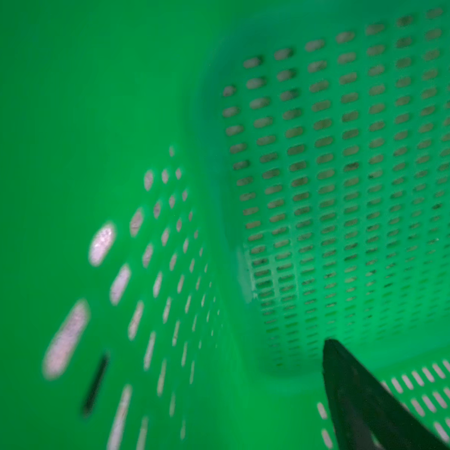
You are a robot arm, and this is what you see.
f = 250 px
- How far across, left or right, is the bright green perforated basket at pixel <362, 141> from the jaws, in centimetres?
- Right by 6.2 centimetres
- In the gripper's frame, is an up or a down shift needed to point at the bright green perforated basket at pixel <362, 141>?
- Up
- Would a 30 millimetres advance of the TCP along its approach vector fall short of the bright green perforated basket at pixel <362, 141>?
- Yes
